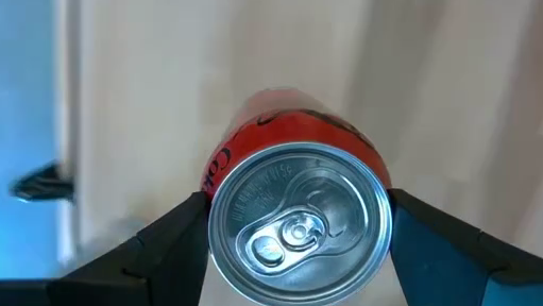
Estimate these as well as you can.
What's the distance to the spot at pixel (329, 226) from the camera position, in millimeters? 98 mm
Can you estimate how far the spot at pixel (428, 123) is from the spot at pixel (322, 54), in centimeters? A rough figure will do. 11 cm
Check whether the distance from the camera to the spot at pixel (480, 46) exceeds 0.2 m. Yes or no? yes
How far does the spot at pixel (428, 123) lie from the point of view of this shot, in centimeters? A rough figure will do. 28 cm
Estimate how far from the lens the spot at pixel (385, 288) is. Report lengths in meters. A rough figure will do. 0.32 m
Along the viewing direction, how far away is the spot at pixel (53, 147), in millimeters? 312 mm
